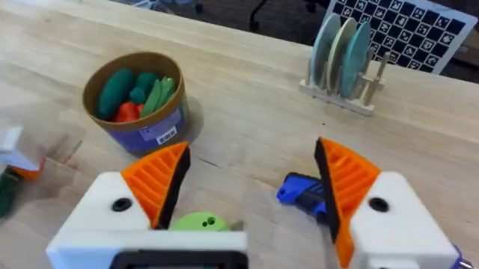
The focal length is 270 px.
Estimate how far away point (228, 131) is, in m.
0.445
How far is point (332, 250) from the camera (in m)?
0.334
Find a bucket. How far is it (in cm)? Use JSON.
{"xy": [138, 101], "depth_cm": 40.9}
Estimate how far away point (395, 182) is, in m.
0.133
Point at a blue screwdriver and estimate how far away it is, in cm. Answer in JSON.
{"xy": [304, 192], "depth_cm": 34.3}
